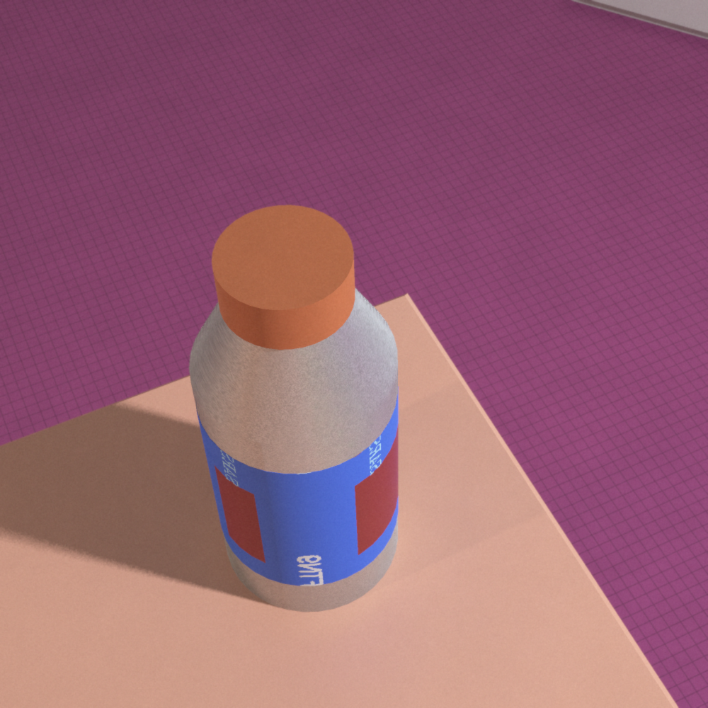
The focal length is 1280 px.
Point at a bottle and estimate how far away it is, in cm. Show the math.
Location: (298, 412)
Opposite edges: (196, 410), (398, 406)
Size in pixels = √((398 - 196)² + (410 - 406)²) = 202 px
True size ≈ 4.7 cm
Distance = focal length · true size / size in pixels = 1280 · 4.7 / 202 = 29.8 cm
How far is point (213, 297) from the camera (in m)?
1.419
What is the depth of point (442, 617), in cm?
34.4
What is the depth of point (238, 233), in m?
0.274
